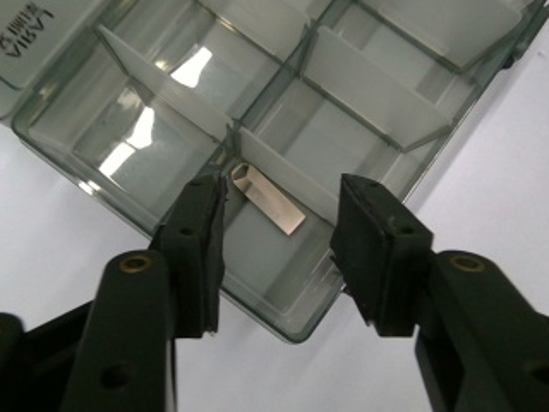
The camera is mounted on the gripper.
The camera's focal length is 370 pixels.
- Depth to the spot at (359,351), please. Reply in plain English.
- Close to 17.0 cm.
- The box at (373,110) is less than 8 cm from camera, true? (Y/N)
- N
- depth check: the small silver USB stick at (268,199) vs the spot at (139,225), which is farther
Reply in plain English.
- The small silver USB stick at (268,199) is more distant.
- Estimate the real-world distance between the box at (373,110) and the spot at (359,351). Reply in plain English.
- ~10.8 cm
